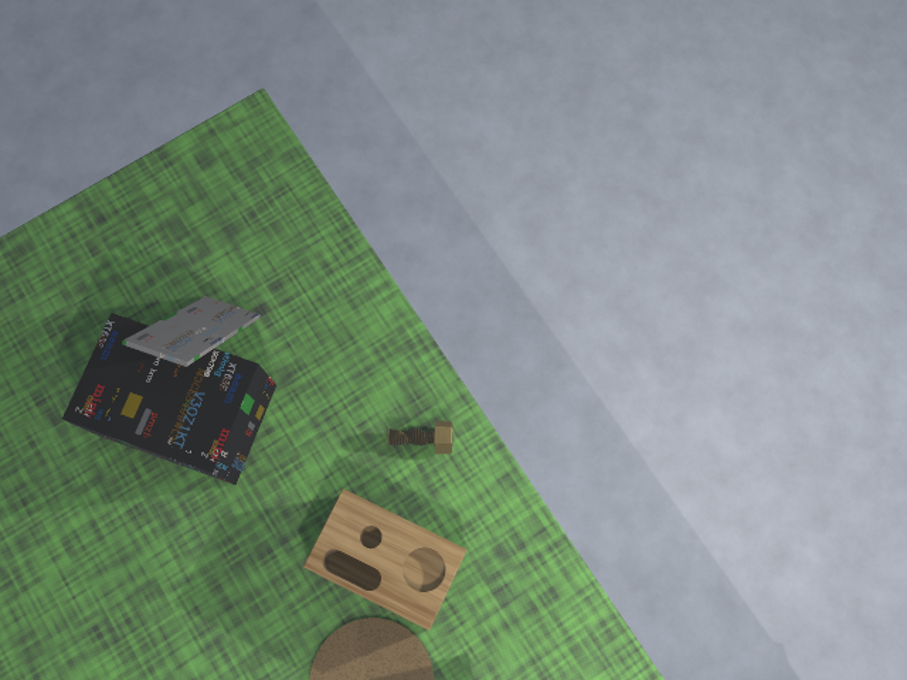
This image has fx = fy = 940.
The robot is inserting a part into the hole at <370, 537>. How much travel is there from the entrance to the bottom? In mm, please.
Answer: 21
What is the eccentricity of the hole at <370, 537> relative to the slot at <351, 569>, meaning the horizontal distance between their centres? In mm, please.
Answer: 30
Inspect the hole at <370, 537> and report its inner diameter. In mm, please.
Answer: 18
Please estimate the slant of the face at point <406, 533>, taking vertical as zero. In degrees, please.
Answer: 90
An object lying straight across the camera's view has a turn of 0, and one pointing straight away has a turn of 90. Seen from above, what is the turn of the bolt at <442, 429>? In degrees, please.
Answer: 0
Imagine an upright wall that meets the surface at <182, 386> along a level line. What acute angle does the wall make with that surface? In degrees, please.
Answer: 90
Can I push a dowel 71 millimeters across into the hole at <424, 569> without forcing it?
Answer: nope
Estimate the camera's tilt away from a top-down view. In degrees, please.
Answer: 15
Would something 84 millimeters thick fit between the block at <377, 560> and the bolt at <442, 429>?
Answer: nope
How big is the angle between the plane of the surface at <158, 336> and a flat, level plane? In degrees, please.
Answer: 57
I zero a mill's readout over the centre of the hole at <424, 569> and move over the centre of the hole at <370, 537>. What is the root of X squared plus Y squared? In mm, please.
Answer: 50
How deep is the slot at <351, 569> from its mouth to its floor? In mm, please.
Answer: 35
